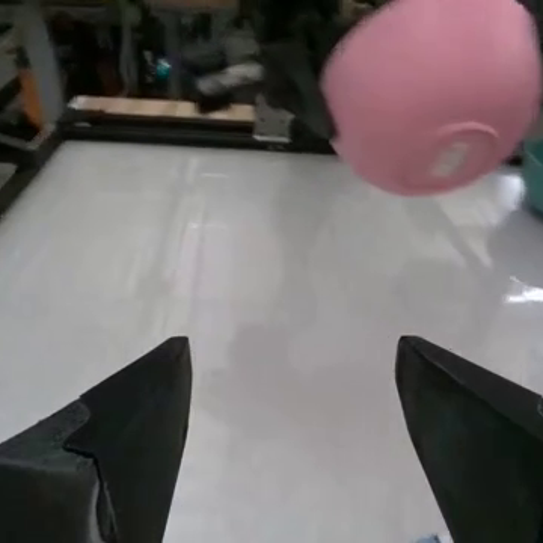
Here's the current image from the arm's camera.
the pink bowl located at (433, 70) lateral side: right
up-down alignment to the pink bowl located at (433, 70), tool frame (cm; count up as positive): 7
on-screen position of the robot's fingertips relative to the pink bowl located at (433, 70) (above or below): below
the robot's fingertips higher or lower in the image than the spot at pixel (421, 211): lower
